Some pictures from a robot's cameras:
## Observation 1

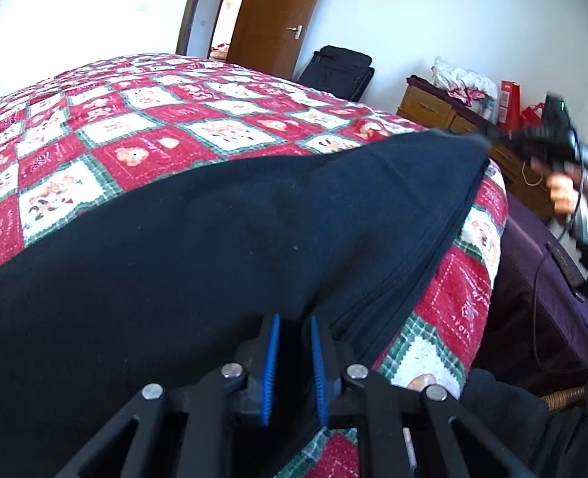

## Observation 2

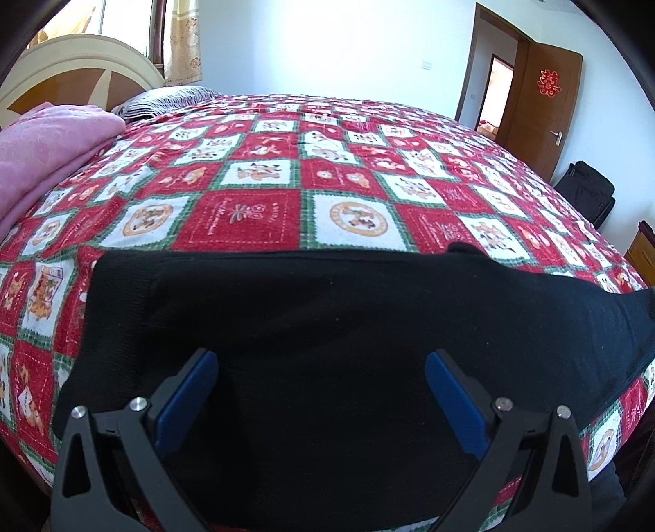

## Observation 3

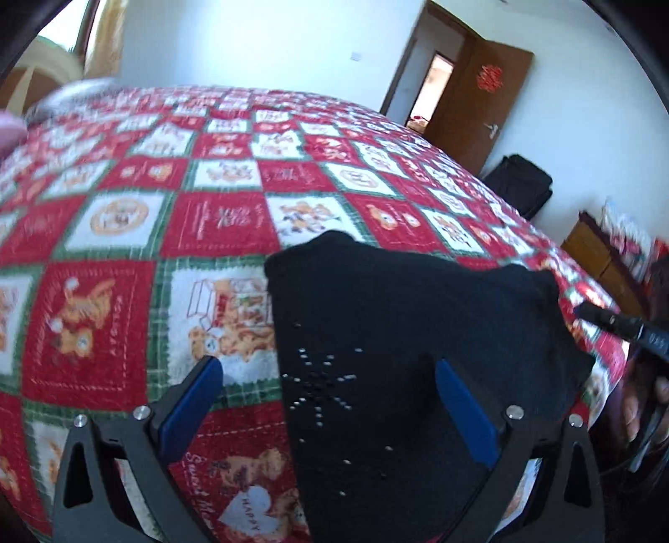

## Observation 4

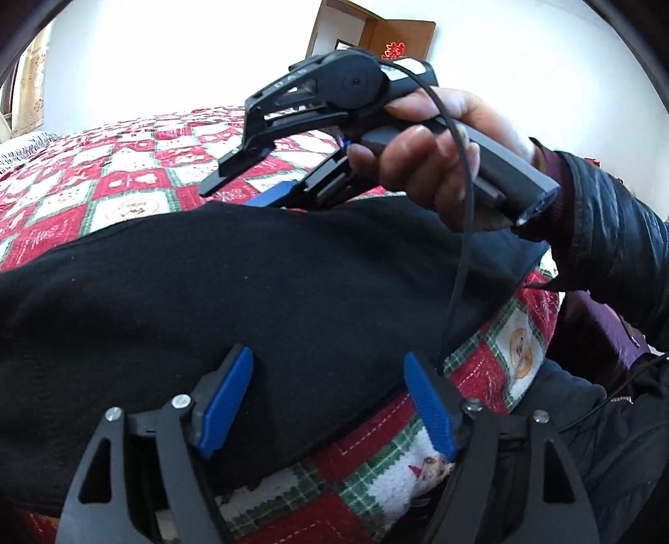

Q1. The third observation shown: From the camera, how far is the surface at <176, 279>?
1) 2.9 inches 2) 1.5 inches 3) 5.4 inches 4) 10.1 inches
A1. 3

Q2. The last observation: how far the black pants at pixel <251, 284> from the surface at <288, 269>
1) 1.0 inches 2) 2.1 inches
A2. 1

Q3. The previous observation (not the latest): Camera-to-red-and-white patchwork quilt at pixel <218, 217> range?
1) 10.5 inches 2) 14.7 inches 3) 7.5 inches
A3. 3

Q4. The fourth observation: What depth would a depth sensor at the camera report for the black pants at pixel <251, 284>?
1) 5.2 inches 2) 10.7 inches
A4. 1

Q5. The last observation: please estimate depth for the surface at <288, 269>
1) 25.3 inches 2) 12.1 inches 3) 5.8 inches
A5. 3

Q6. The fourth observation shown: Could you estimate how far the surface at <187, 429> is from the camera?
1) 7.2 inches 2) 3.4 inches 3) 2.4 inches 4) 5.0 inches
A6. 3

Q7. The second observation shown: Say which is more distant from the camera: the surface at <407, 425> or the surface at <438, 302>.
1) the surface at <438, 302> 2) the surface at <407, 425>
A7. 1

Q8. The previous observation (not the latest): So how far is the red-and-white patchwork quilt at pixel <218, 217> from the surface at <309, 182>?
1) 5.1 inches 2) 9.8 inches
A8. 1

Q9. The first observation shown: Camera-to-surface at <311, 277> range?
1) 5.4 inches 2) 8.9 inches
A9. 1

